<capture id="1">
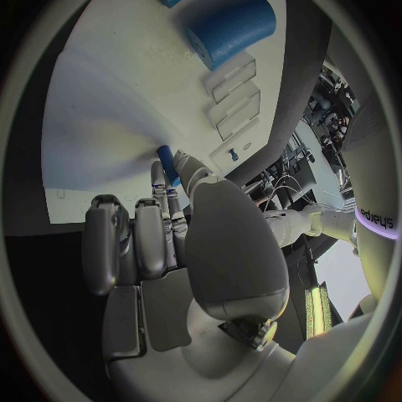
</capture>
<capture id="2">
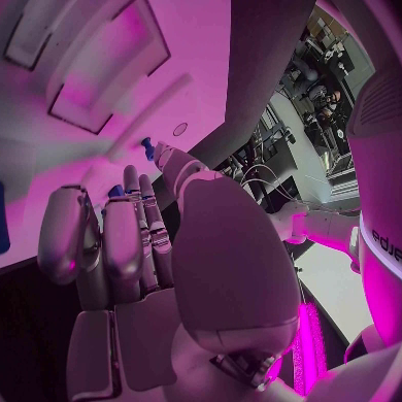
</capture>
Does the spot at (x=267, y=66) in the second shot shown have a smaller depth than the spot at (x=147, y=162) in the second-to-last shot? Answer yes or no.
No.
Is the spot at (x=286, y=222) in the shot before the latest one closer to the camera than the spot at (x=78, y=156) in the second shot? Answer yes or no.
No.
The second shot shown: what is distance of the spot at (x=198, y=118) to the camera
19 cm.
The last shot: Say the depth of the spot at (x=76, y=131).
8 cm.
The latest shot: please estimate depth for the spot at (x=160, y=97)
11 cm.
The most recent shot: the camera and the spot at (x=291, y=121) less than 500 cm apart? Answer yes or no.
Yes.
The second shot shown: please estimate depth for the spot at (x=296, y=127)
246 cm.
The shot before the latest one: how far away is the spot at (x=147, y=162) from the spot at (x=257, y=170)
55 cm.
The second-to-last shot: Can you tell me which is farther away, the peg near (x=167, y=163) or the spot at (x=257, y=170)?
The spot at (x=257, y=170).
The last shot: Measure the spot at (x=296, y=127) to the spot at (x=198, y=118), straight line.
328 cm.
